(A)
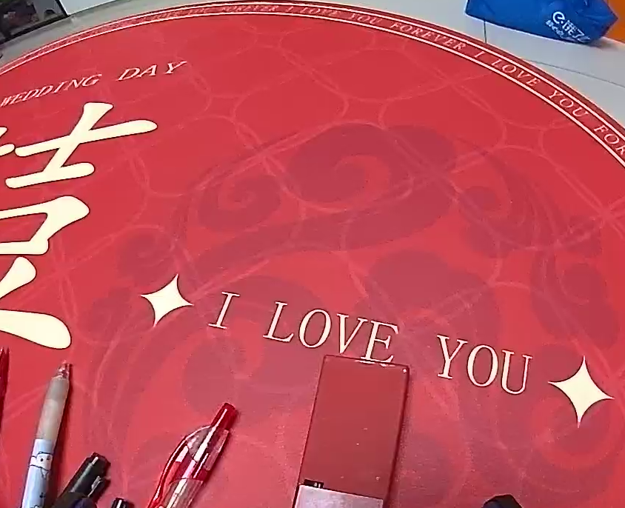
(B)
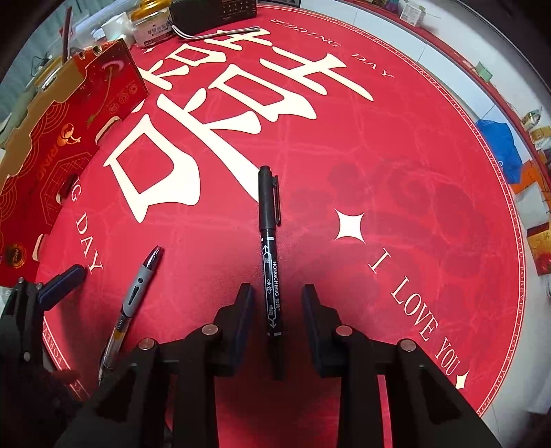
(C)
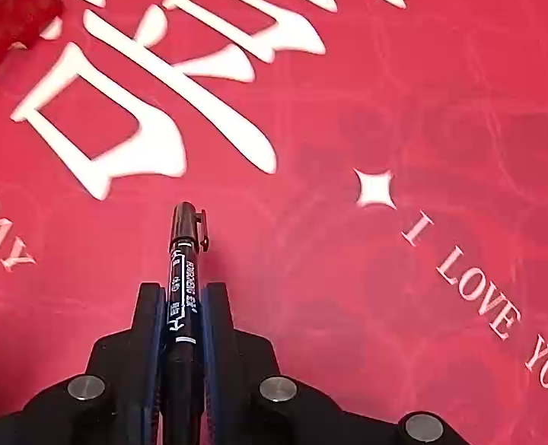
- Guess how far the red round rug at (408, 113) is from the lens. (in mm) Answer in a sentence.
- Seen from the camera, the red round rug at (408, 113) lies at a depth of 274 mm.
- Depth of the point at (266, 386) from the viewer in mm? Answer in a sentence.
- From the viewpoint of this photo, the point at (266, 386) is 83 mm away.
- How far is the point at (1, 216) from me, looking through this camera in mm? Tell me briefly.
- The point at (1, 216) is at a depth of 248 mm.
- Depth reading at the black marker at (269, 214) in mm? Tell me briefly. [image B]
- The black marker at (269, 214) sits 134 mm from the camera.
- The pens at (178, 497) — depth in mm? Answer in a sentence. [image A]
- Looking through the camera, the pens at (178, 497) are about 153 mm away.
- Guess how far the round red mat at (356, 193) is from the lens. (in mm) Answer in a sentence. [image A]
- The range from the camera to the round red mat at (356, 193) is 237 mm.
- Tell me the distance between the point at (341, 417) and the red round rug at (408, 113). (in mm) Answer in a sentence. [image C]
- As the crow flies, the point at (341, 417) to the red round rug at (408, 113) is 231 mm.
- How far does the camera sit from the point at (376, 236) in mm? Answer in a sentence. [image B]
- Relative to the camera, the point at (376, 236) sits at a depth of 139 mm.
